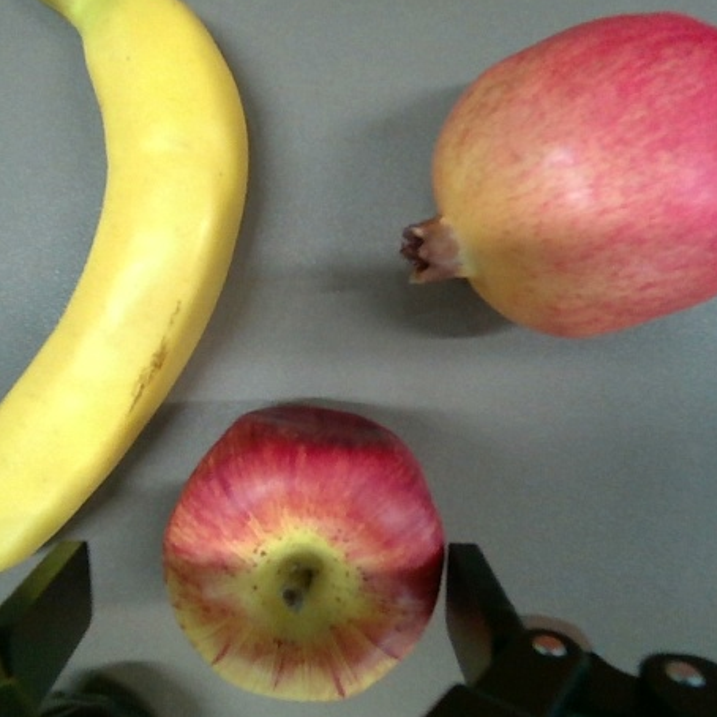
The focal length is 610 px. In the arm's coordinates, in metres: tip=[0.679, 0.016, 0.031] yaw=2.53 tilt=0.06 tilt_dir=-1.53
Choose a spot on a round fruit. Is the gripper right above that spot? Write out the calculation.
Round fruit: pixel (618, 176)
Where the gripper would land: (268, 577)
Offset right in the image ≈ 0.074 m
Offset up in the image ≈ 0.096 m
Image right, in the arm's axes = (cos(yaw), sin(yaw)) = (cos(2.53), sin(2.53)) = (-0.819, 0.574)
Image up, in the arm's axes = (-sin(yaw), cos(yaw)) = (-0.574, -0.819)
Move = offset right × image right + offset up × image up = 0.074 × (-0.819, 0.574) + 0.096 × (-0.574, -0.819) = (-0.116, -0.036) m
Goal = tip + move = (0.679, 0.016) + (-0.116, -0.036) = (0.563, -0.020) m
Distance to move = √((-0.116)² + (-0.036)²) = 0.121 m
Lined up (within 0.02 m)? 0.121 ≥ 0.02, so no
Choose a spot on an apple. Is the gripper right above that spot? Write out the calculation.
Apple: pixel (304, 572)
Where the gripper would land: (268, 577)
Offset right in the image ≈ 0.011 m
Offset up in the image ≈ 0.012 m
Image right, in the arm's axes = (cos(yaw), sin(yaw)) = (cos(2.53), sin(2.53)) = (-0.819, 0.574)
Image up, in the arm's axes = (-sin(yaw), cos(yaw)) = (-0.574, -0.819)
Move = offset right × image right + offset up × image up = 0.011 × (-0.819, 0.574) + 0.012 × (-0.574, -0.819) = (-0.016, -0.004) m
Goal = tip + move = (0.679, 0.016) + (-0.016, -0.004) = (0.663, 0.012) m
Distance to move = √((-0.016)² + (-0.004)²) = 0.016 m
Lined up (within 0.02 m)? 0.016 < 0.02, so yes
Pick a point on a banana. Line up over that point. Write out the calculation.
Banana: pixel (119, 261)
Where the gripper would land: (268, 577)
Offset right in the image ≈ -0.037 m
Offset up in the image ≈ 0.085 m
Image right, in the arm's axes = (cos(yaw), sin(yaw)) = (cos(2.53), sin(2.53)) = (-0.819, 0.574)
Image up, in the arm's axes = (-sin(yaw), cos(yaw)) = (-0.574, -0.819)
Move = offset right × image right + offset up × image up = -0.037 × (-0.819, 0.574) + 0.085 × (-0.574, -0.819) = (-0.018, -0.091) m
Goal = tip + move = (0.679, 0.016) + (-0.018, -0.091) = (0.661, -0.075) m
Distance to move = √((-0.018)² + (-0.091)²) = 0.093 m
Already lined up (within 0.02 m)? 0.093 ≥ 0.02, so no
